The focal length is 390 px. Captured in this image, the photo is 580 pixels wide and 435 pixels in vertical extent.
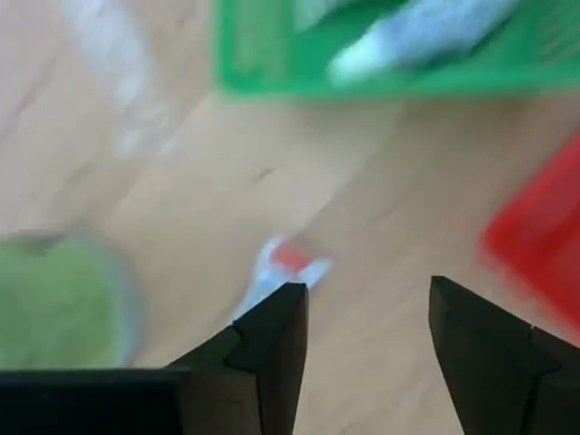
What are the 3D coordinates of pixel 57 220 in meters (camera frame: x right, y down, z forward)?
(-0.147, 0.002, 0.265)

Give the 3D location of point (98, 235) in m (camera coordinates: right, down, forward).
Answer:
(-0.118, 0.011, 0.257)

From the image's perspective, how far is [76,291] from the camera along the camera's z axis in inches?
8.80

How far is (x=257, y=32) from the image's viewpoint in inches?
7.72

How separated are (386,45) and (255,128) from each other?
0.08m

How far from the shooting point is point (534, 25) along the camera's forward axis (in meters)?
0.17

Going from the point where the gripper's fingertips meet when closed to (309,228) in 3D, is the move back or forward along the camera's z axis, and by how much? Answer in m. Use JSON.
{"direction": "forward", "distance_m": 0.109}

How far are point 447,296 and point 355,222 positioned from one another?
0.402 ft

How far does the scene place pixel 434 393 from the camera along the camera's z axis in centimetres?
20.2

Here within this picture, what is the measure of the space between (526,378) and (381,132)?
16.0cm

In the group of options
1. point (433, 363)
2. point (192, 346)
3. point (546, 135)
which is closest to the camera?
point (546, 135)

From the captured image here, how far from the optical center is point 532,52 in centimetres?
17.4

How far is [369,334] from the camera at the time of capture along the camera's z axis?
0.21 metres

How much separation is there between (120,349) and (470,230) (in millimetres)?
206

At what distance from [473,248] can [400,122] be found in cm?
7.5

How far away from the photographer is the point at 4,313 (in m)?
0.19

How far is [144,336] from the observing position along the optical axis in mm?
253

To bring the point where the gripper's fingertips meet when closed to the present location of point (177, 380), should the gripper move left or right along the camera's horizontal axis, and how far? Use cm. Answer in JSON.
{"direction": "left", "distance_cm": 3.2}

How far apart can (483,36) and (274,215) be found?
13.7cm

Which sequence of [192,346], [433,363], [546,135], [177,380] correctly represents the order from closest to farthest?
[177,380] → [546,135] → [433,363] → [192,346]

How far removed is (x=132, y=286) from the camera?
0.25 metres

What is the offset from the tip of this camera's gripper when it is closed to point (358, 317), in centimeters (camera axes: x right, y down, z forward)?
(1.6, 3.5, 10.5)

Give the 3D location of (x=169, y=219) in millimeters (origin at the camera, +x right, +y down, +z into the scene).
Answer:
(-71, 1, 241)

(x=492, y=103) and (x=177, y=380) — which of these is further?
(x=492, y=103)

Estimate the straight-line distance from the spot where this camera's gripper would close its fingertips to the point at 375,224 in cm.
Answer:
10.3

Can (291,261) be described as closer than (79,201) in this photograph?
Yes

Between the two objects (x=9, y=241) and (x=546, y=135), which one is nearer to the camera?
(x=546, y=135)
